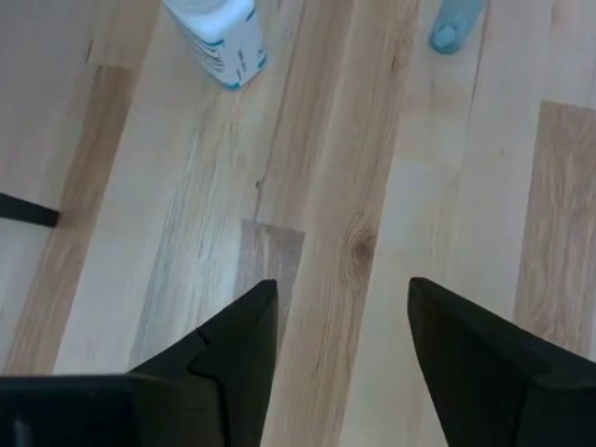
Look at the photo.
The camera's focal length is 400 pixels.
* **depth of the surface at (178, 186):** 10 inches
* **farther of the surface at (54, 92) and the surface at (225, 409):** the surface at (54, 92)
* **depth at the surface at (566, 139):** 10 inches
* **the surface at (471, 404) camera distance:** 3 inches
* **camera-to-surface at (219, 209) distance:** 10 inches
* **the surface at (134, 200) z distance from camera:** 10 inches
